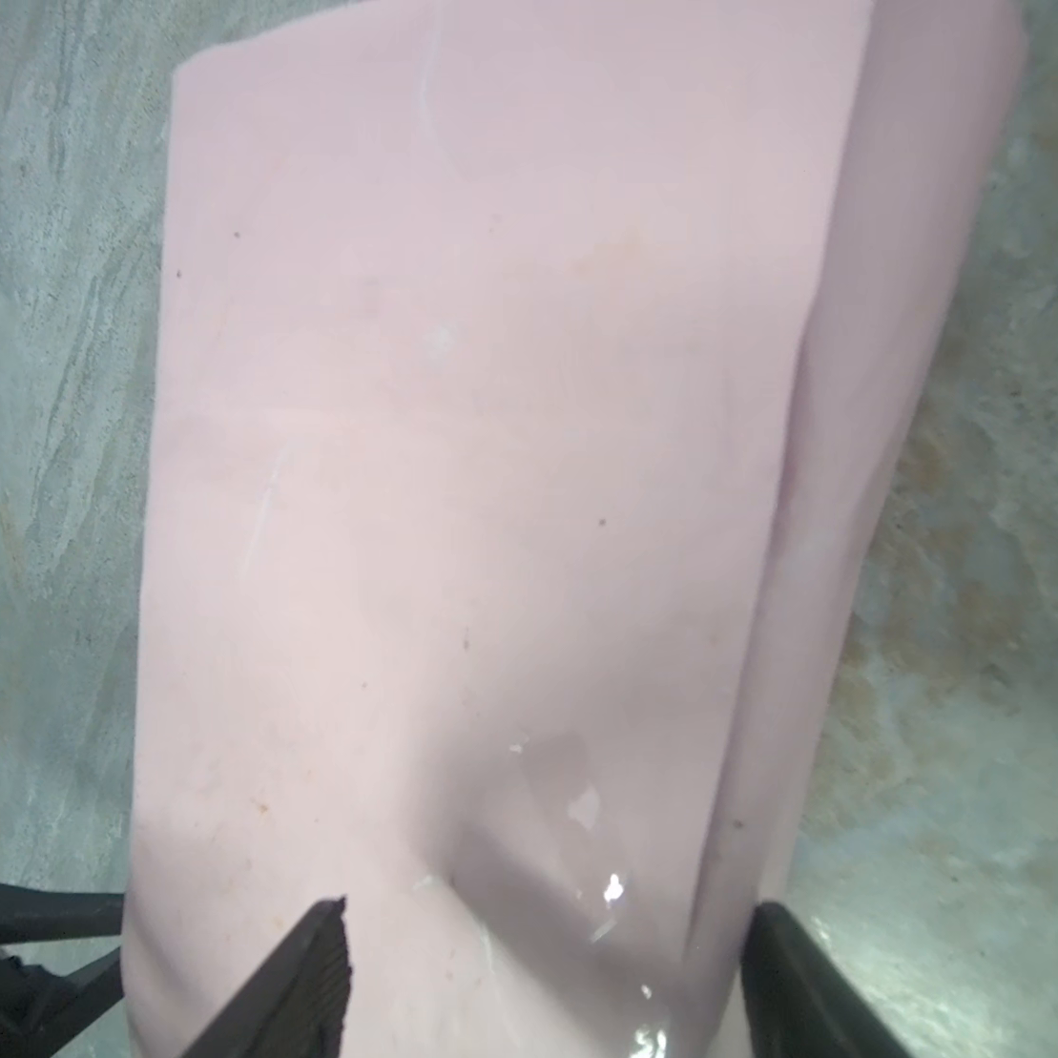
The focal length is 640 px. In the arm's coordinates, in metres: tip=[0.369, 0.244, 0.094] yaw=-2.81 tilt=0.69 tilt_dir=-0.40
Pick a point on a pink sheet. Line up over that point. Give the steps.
Pink sheet: pixel (559, 252)
Where the gripper would land: (564, 915)
Gap right in the picture ≈ 0.003 m
Gap up in the picture ≈ 0.093 m
Picture right, in the arm's axes = (cos(yaw), sin(yaw)) = (cos(-2.81), sin(-2.81)) = (-0.946, -0.326)
Picture up, in the arm's axes = (-sin(yaw), cos(yaw)) = (0.326, -0.946)
Move = gap right × picture right + gap up × picture up = 0.003 × (-0.946, -0.326) + 0.093 × (0.326, -0.946) = (0.027, -0.089) m
New position = tip + move = (0.369, 0.244) + (0.027, -0.089) = (0.396, 0.155) m
Distance to move = √(0.027² + (-0.089)²) = 0.093 m
Lined up before moving (within 0.02 m)? 0.093 ≥ 0.02, so no
